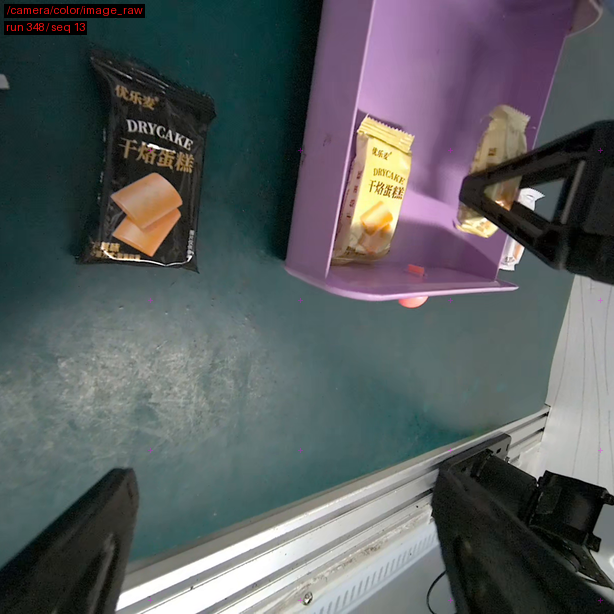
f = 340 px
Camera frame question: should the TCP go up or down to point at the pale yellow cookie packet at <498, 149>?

up

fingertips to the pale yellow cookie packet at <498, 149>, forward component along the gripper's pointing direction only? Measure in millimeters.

169 mm

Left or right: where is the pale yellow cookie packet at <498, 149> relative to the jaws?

right

